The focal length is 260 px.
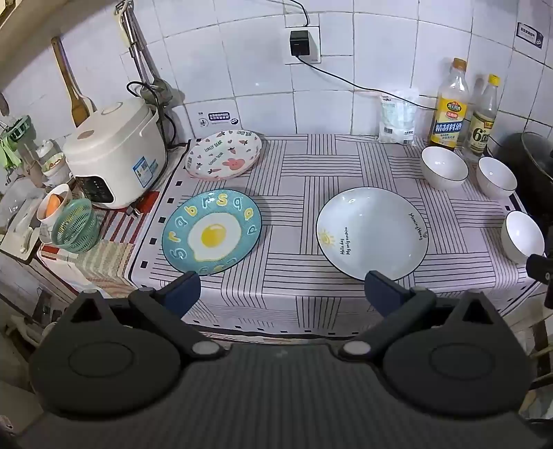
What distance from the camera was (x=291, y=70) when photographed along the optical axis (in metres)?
0.547

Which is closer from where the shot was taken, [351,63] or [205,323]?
[351,63]

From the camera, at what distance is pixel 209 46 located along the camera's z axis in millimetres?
505

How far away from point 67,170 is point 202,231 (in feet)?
2.117

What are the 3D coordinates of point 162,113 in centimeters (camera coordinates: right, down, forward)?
(-31.5, -27.7, 61.1)

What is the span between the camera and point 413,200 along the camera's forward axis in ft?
1.608

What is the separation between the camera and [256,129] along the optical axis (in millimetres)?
689

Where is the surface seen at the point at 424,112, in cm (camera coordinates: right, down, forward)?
(38.7, -27.3, 57.0)

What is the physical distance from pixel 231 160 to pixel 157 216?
0.228 meters

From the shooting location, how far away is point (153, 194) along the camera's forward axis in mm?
598

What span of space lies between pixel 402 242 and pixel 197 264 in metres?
0.371

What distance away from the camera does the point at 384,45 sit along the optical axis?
0.458 meters

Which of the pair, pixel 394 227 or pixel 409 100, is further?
pixel 409 100

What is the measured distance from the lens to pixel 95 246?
1.693ft

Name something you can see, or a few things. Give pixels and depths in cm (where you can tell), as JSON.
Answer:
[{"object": "pink-patterned plate", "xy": [224, 154], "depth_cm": 65.2}, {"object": "green basket", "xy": [76, 225]}, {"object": "teal fried-egg plate", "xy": [212, 232], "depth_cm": 49.2}, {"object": "rice cooker", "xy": [116, 154], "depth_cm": 46.6}, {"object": "pale sun plate", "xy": [372, 233], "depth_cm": 44.7}]

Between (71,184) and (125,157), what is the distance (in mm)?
411

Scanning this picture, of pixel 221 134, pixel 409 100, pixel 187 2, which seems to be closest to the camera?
pixel 187 2

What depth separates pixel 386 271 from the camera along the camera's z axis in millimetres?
395
